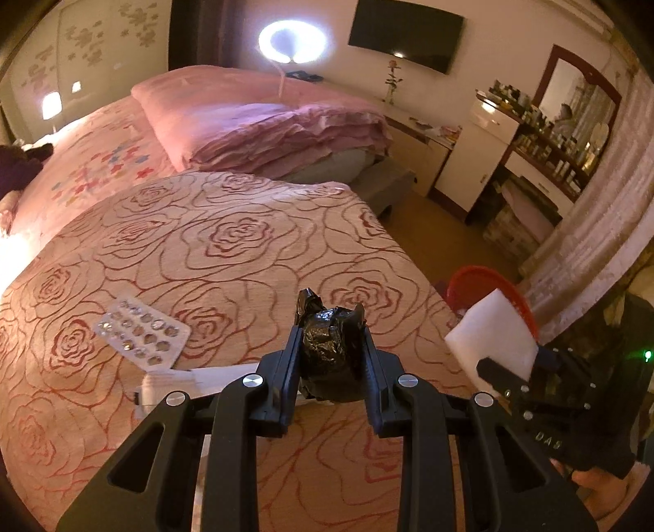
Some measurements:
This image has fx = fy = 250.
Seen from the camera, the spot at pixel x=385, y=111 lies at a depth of 1523 millimeters.
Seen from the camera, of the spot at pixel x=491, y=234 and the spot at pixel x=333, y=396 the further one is the spot at pixel x=491, y=234.
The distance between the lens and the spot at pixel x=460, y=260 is 1231 millimeters.
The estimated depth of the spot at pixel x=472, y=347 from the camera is 170 millimeters.
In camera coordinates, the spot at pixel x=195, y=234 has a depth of 262 millimeters.
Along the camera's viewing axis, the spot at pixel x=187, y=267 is 233 millimeters out.
